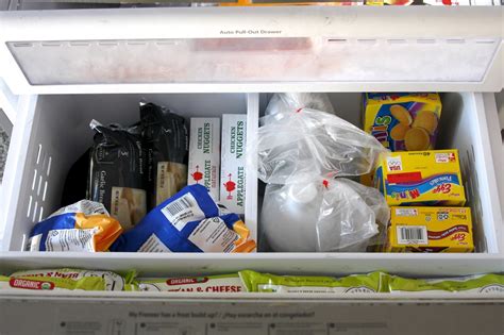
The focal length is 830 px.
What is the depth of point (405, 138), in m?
1.347
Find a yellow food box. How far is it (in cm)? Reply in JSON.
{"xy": [430, 230], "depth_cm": 123.2}
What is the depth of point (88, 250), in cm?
120.7
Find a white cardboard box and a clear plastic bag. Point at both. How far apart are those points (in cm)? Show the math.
White cardboard box: at (233, 162), depth ≈ 135.3 cm
Clear plastic bag: at (312, 147), depth ≈ 131.0 cm
Gap in the image plane ≈ 12.7 cm
Depth gap = 135.3 - 131.0 = 4.3 cm
Distance = √(gap in the image plane² + depth gap²) = √(12.7² + 4.3²) = 13.4 cm
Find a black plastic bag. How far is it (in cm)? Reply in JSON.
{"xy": [118, 173], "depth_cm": 131.6}
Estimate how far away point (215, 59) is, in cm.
121.5
